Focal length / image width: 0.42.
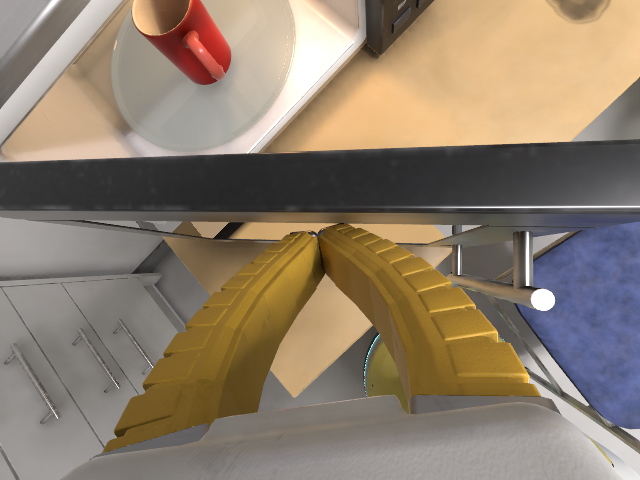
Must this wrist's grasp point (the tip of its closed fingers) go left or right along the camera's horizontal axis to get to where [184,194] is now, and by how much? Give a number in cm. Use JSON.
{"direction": "left", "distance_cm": 6.8}

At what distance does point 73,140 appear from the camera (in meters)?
0.305

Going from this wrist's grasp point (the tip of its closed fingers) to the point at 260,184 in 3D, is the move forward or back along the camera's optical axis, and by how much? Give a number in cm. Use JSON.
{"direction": "back", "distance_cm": 3.5}

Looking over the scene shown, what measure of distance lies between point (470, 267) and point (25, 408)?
1.309 metres

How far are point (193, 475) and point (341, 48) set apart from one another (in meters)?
0.462

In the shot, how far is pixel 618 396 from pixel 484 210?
2.550 ft

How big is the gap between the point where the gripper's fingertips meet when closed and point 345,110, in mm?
330

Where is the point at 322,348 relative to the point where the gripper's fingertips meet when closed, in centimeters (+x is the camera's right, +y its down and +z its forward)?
(0.3, 14.9, 24.0)

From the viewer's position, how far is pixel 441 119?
40.0 centimetres

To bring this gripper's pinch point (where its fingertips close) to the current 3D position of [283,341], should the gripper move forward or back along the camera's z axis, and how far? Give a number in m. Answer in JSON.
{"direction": "forward", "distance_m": 0.251}

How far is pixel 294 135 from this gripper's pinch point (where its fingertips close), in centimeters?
32.1

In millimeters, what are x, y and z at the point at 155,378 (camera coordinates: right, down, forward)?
(-44, 37, 77)

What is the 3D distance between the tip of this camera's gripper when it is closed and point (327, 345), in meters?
0.279

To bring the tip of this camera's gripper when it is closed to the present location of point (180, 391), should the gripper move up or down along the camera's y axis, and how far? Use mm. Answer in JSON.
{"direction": "down", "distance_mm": 31}

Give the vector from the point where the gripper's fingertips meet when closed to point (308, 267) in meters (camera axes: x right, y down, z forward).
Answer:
(-0.007, 0.008, -0.022)

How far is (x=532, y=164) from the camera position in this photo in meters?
0.112

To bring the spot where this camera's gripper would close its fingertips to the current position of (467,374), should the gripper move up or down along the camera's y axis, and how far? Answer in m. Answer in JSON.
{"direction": "down", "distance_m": 0.022}

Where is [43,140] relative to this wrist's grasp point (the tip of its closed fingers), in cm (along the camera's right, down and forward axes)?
(-25.5, -9.8, 9.4)

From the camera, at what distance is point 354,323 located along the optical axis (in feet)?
1.319

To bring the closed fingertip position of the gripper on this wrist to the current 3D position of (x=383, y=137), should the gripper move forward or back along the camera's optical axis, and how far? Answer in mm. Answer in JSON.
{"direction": "forward", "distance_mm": 245}
